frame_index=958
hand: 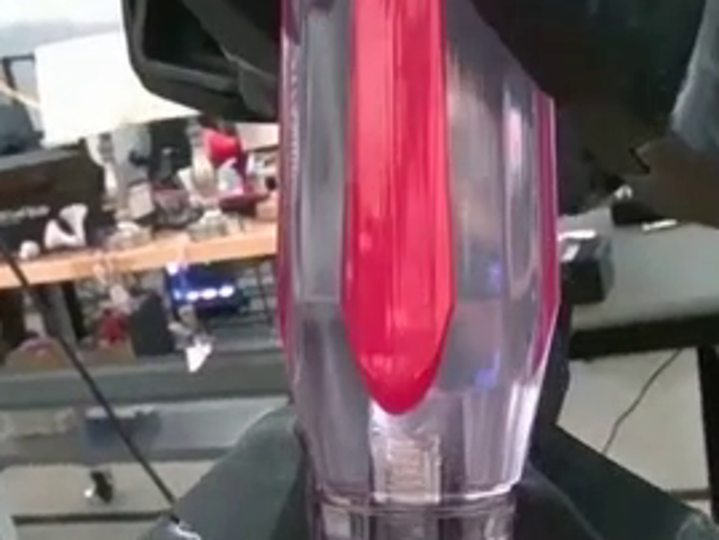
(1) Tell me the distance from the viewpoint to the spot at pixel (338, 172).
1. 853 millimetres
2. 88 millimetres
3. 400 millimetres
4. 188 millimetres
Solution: 2. 88 millimetres
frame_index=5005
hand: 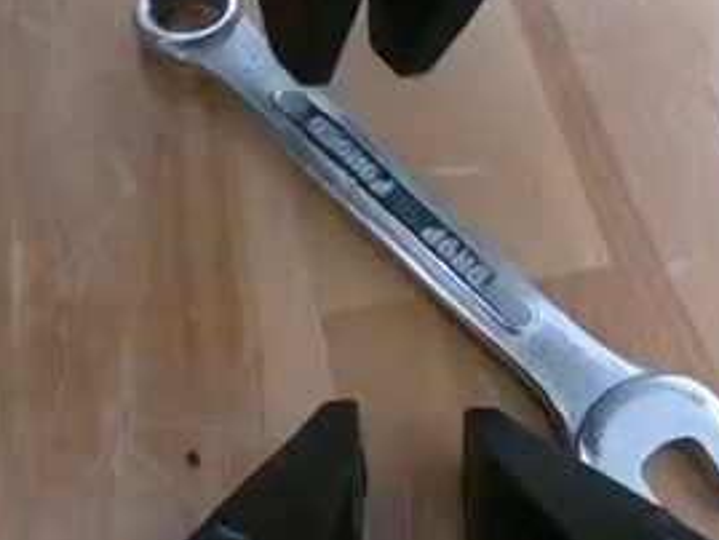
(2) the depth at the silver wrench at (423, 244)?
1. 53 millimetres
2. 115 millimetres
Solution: 2. 115 millimetres
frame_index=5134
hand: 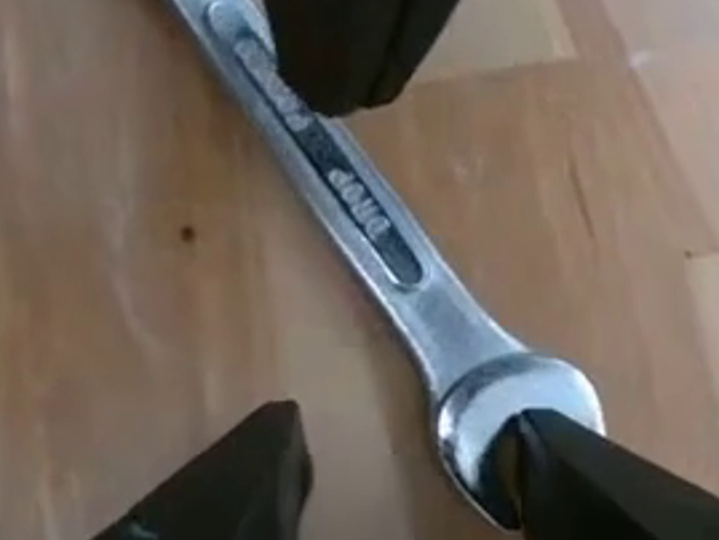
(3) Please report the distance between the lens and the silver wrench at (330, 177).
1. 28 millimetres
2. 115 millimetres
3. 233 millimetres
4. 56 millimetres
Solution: 2. 115 millimetres
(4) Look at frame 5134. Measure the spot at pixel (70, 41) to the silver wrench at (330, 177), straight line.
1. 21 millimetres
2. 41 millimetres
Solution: 2. 41 millimetres
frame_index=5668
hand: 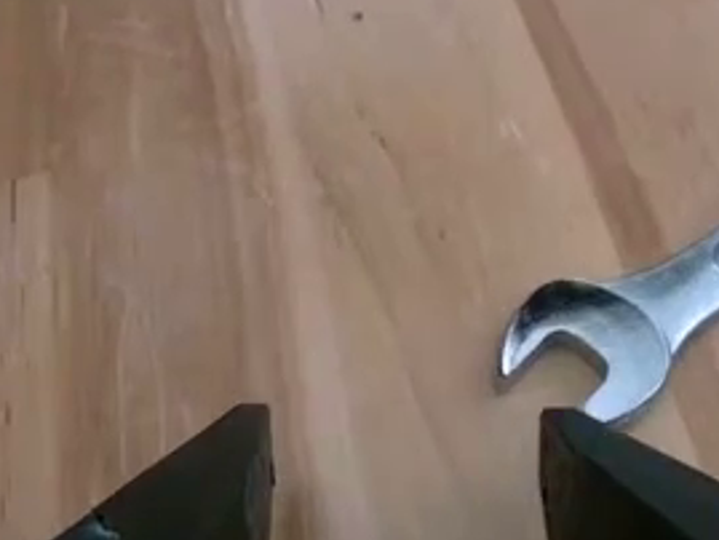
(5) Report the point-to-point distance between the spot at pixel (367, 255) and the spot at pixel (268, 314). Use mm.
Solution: 17 millimetres
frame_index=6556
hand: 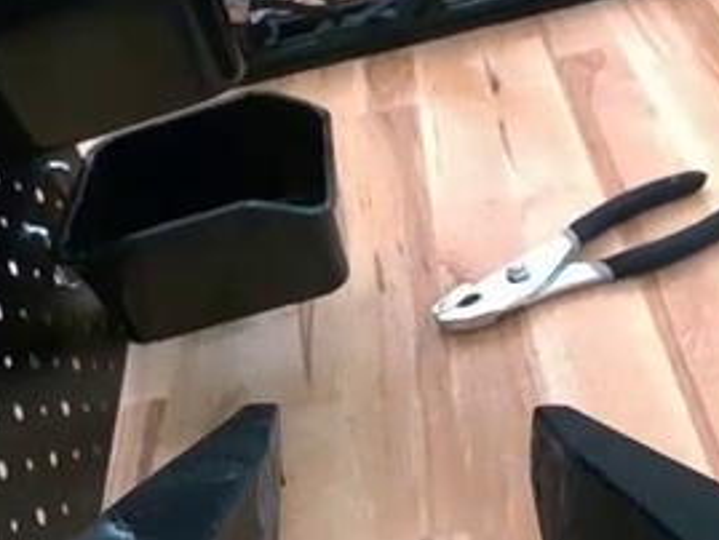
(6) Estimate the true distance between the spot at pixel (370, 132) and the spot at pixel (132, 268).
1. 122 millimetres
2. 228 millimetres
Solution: 2. 228 millimetres
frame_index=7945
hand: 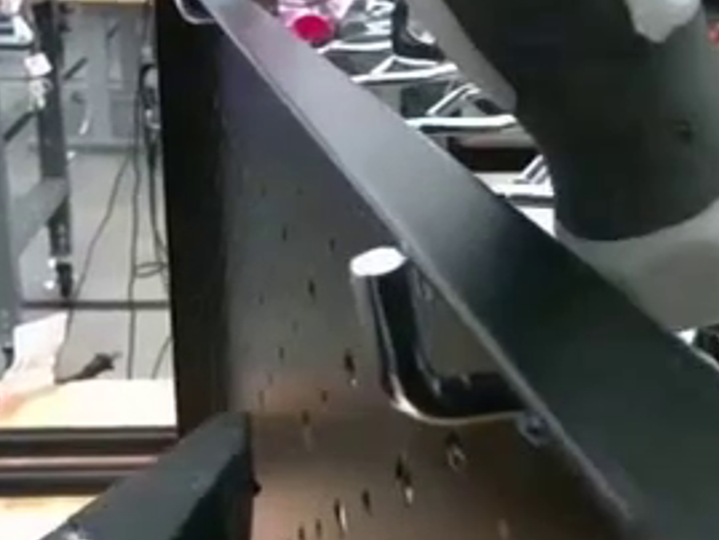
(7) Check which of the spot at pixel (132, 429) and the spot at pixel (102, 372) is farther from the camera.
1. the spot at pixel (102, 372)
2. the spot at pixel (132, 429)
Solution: 1. the spot at pixel (102, 372)
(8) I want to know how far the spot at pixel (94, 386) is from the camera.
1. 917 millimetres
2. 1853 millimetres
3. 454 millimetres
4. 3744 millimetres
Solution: 1. 917 millimetres
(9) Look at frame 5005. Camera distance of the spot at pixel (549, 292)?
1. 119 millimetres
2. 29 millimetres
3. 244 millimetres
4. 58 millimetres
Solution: 1. 119 millimetres
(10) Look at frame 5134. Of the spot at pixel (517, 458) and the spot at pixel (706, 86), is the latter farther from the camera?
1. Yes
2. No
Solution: 1. Yes
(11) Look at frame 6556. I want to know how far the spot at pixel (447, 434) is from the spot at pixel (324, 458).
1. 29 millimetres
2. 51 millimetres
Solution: 2. 51 millimetres
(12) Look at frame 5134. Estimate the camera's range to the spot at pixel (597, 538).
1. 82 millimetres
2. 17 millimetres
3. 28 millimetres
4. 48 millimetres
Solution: 1. 82 millimetres
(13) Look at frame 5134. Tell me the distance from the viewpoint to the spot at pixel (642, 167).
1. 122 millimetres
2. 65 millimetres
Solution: 1. 122 millimetres
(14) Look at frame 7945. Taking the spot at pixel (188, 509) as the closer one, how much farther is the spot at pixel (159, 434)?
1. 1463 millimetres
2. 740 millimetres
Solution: 2. 740 millimetres
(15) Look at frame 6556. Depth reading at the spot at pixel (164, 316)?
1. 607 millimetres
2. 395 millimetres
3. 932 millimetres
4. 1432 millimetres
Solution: 2. 395 millimetres
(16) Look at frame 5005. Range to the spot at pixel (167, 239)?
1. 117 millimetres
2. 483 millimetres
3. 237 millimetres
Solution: 1. 117 millimetres
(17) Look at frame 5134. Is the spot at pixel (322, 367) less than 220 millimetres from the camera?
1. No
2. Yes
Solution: 2. Yes
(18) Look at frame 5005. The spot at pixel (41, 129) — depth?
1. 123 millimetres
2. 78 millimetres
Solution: 1. 123 millimetres
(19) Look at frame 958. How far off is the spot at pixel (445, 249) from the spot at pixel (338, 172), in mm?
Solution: 13 millimetres
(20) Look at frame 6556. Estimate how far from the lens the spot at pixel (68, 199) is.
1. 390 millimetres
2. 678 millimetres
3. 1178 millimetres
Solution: 1. 390 millimetres
